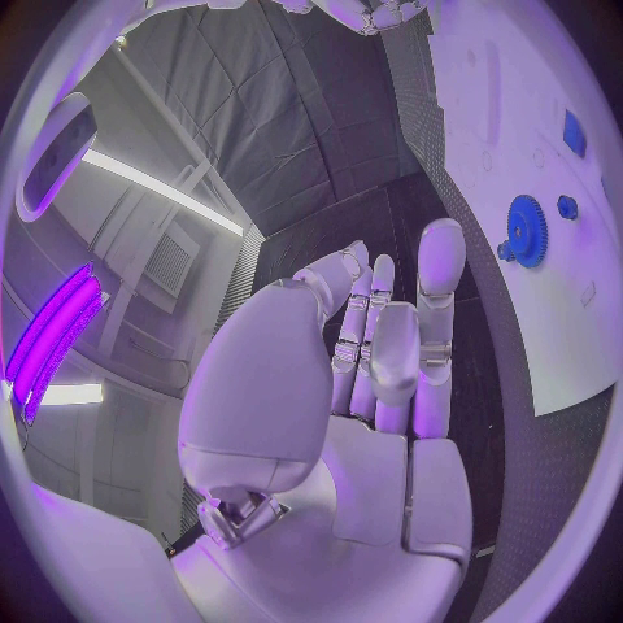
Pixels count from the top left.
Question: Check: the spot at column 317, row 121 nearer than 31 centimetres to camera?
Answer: No.

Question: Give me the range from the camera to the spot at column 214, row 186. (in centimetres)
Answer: 193.2

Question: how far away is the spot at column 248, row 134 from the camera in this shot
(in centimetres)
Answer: 79.8

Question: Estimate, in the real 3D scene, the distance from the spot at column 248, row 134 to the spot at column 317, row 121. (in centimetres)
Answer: 41.2

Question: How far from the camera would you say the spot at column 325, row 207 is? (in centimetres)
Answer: 114.9

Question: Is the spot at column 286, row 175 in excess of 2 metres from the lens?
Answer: No.

